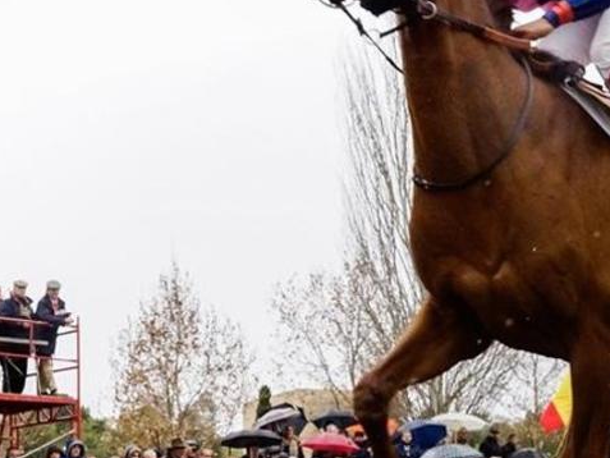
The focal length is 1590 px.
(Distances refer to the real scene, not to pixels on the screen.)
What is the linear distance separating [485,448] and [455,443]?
4.42ft

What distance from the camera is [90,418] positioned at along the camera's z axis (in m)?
64.7

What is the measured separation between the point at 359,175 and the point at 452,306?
102 feet

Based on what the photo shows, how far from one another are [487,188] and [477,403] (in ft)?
113

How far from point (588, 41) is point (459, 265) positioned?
1.57 m

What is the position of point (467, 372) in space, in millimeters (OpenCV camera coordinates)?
(4071, 3603, 39824)

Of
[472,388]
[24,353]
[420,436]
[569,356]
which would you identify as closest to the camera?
[569,356]

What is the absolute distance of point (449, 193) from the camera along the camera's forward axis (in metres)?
6.83

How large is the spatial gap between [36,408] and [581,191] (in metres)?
17.5

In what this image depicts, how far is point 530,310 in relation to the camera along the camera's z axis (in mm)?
6767

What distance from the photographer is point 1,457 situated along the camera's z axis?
27.1 m

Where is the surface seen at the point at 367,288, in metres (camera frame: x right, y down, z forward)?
(1.55, 1.47, 39.39)

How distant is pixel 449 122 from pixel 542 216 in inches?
22.5

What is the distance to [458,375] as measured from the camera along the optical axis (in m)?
39.9

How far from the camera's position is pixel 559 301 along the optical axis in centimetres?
672

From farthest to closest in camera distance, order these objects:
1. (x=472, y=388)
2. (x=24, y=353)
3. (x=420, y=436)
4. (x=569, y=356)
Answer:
(x=472, y=388)
(x=420, y=436)
(x=24, y=353)
(x=569, y=356)

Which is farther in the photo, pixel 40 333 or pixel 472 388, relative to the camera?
pixel 472 388

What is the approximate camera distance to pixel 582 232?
683 cm

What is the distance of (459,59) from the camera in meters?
6.90

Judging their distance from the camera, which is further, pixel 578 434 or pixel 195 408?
pixel 195 408

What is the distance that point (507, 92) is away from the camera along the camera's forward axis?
700 centimetres

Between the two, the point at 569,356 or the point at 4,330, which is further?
the point at 4,330

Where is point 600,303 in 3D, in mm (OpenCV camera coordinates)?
(1267, 321, 6808)
